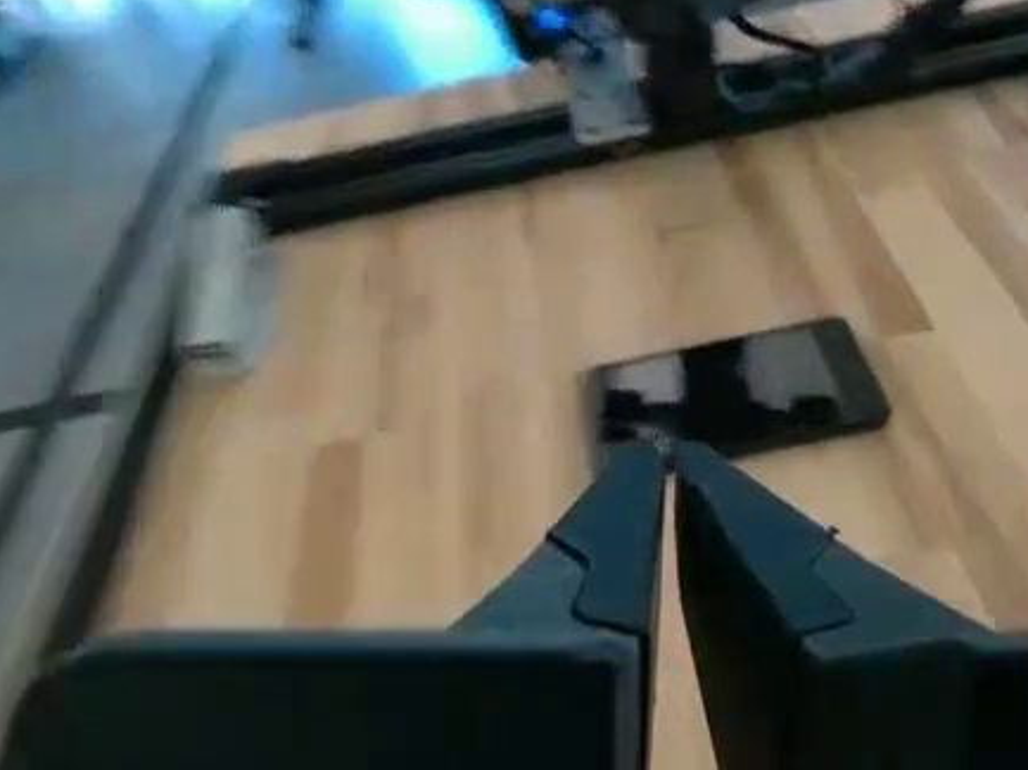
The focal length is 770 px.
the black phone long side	5.7 inches
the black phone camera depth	15.6 inches
